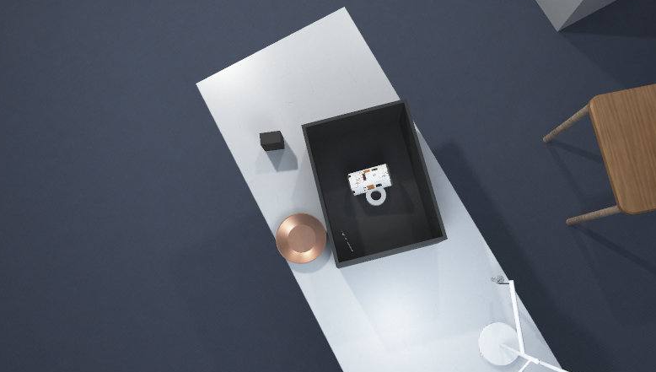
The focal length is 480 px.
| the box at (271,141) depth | 1.43 m |
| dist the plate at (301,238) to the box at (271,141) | 0.30 m |
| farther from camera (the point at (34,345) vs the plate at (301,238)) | the point at (34,345) |
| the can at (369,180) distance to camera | 1.38 m |
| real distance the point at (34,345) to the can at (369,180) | 1.74 m |
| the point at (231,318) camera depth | 2.09 m |
